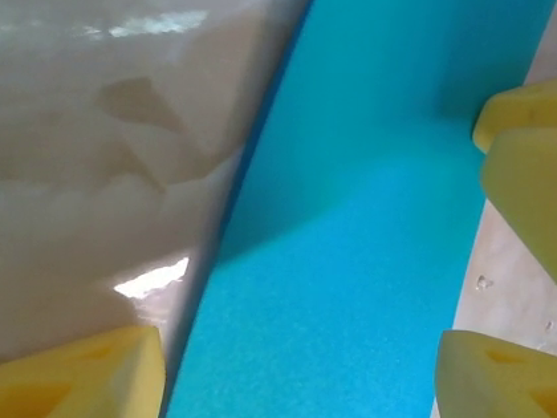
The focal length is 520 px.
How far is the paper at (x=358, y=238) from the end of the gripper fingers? 4 cm
